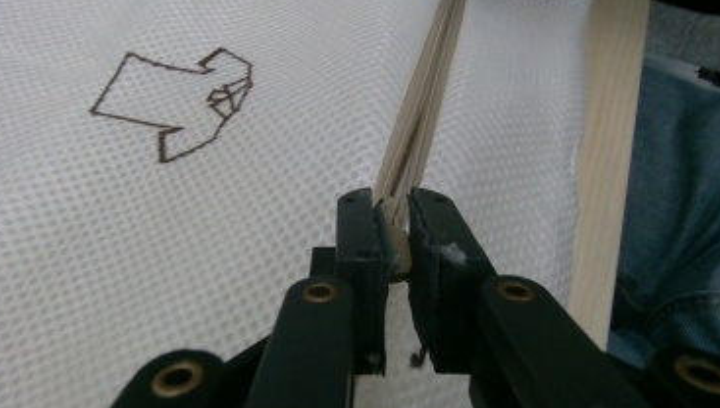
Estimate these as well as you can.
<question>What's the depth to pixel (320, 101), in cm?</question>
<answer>That's 19.5 cm.</answer>
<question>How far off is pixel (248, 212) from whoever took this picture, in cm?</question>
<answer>About 16.6 cm.</answer>
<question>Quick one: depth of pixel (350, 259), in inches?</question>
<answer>It's about 3.1 in away.</answer>
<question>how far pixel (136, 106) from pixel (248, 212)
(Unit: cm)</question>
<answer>Around 7.4 cm, point to point.</answer>
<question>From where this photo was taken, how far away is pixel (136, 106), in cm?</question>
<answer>Its depth is about 18.3 cm.</answer>
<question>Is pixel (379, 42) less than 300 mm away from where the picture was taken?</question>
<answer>yes</answer>
